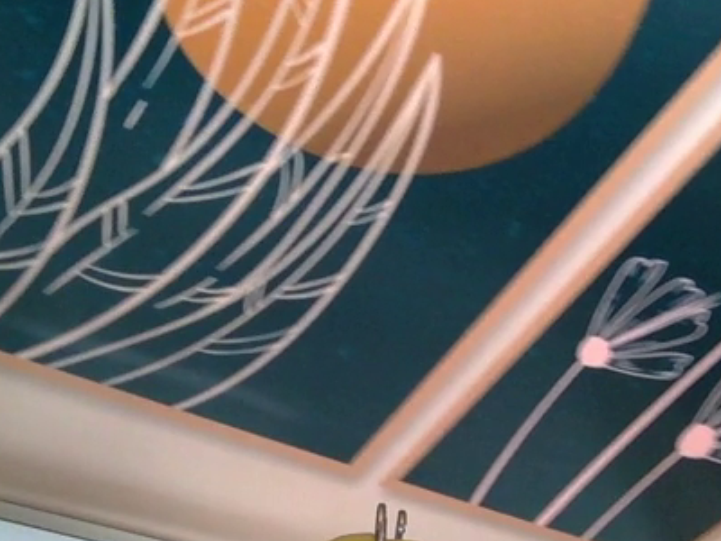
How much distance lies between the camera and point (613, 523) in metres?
0.590

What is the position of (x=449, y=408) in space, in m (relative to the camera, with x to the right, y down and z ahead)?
(0.061, 0.094, 0.482)

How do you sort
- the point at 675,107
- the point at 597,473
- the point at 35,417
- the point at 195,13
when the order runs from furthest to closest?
the point at 597,473, the point at 35,417, the point at 675,107, the point at 195,13

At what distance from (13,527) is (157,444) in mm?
105

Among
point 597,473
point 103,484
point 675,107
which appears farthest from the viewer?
point 597,473

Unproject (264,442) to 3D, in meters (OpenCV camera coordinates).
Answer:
(-0.065, 0.117, 0.477)

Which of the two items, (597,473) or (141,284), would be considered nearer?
(141,284)

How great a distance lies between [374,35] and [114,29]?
11.5 centimetres

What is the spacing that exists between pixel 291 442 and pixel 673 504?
0.338 metres

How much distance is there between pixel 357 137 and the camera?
0.361 metres

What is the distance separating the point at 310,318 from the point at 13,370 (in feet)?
0.583

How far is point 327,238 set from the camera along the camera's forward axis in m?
0.393

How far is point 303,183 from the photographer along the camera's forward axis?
1.219 ft

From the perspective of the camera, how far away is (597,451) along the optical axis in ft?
1.743

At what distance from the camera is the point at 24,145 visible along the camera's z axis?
34.1 centimetres

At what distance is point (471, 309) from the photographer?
1.423 ft

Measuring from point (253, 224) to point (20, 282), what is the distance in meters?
0.129

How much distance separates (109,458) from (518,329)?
0.280 metres

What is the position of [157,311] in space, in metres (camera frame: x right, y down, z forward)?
(-0.115, 0.023, 0.405)

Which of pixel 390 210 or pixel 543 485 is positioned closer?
pixel 390 210

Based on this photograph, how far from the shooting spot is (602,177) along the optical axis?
1.286 ft

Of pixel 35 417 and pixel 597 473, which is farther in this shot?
pixel 597 473

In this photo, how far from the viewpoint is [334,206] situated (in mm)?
381
